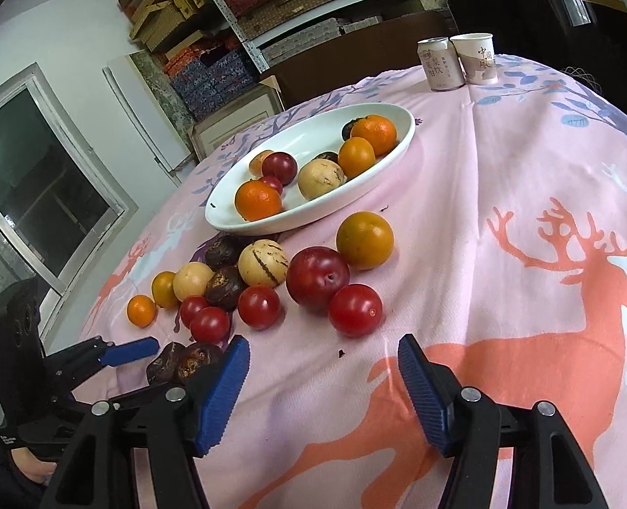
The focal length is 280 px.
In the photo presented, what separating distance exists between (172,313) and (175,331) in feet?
0.102

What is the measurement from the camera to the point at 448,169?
21.7 centimetres

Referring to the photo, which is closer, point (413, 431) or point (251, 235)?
point (413, 431)

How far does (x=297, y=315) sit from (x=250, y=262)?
0.181ft

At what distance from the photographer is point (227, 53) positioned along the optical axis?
1267 mm

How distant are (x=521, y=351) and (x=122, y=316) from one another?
42.6 cm

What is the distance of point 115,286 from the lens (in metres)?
0.407

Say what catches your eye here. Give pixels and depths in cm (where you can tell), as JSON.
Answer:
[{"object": "drink can", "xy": [440, 65], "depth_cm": 33.4}, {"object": "paper cup", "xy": [477, 58], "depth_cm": 29.2}, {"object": "white oval plate", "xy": [233, 223]}, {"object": "red tomato", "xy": [355, 309], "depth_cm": 14.0}]

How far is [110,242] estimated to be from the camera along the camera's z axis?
1123 mm

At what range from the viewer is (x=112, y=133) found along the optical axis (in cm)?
111.0

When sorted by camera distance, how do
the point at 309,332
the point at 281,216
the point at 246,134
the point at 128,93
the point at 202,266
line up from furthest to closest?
the point at 128,93 > the point at 246,134 > the point at 202,266 > the point at 281,216 > the point at 309,332

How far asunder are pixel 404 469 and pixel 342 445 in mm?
33

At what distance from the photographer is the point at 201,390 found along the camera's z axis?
0.078m

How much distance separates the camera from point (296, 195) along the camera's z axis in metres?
0.291

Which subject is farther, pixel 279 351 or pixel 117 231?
pixel 117 231

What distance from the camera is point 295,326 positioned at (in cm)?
18.0

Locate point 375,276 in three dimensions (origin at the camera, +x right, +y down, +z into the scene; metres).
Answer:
(0.040, 0.014, 0.178)

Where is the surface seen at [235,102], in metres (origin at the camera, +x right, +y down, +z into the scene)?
(-0.421, -0.809, 1.286)
